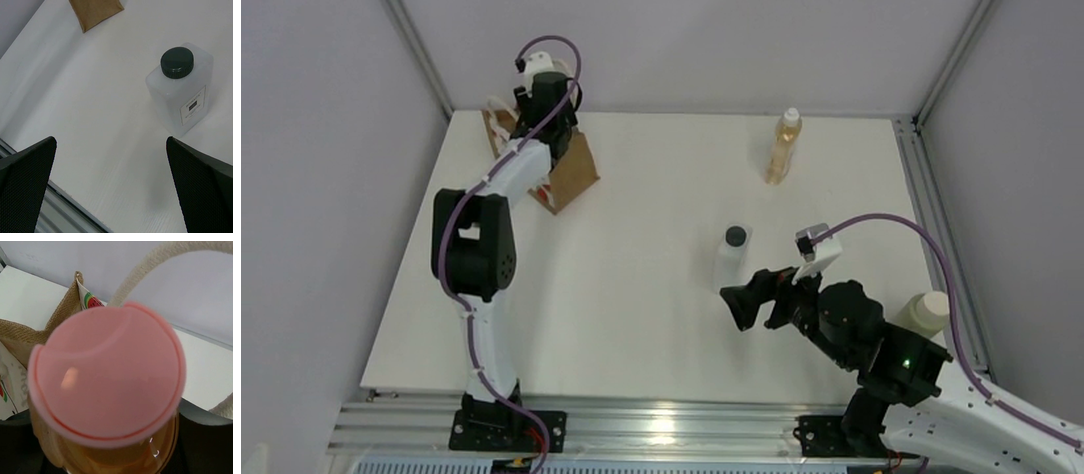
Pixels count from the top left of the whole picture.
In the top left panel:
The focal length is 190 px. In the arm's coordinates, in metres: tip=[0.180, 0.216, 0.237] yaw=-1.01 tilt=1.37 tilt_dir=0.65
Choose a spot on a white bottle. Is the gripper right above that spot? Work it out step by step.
White bottle: at (181, 92)
Going straight down, the gripper lands at: (162, 180)
Offset right in the picture ≈ 0.058 m
Offset up in the picture ≈ 0.073 m
Picture right, in the arm's axes = (cos(yaw), sin(yaw)) = (cos(-1.01), sin(-1.01)) = (0.532, -0.847)
Picture up, in the arm's axes = (-sin(yaw), cos(yaw)) = (0.847, 0.532)
Move = offset right * picture right + offset up * picture up = 0.058 * (0.532, -0.847) + 0.073 * (0.847, 0.532) = (0.093, -0.010) m
New position = tip + move = (0.180, 0.216) + (0.093, -0.010) = (0.273, 0.206) m
Distance to move = sqrt(0.093^2 + (-0.010)^2) = 0.094 m
Lined up (within 0.02 m)? 0.094 >= 0.02, so no
